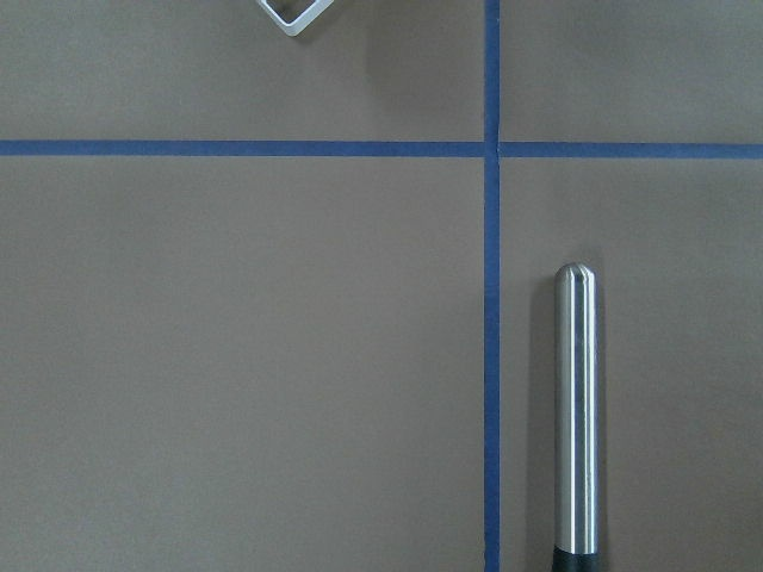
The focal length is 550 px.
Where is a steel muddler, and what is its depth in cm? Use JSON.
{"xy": [576, 410], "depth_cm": 34.0}
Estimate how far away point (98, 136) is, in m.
0.355
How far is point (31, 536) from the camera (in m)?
0.351
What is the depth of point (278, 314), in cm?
35.4
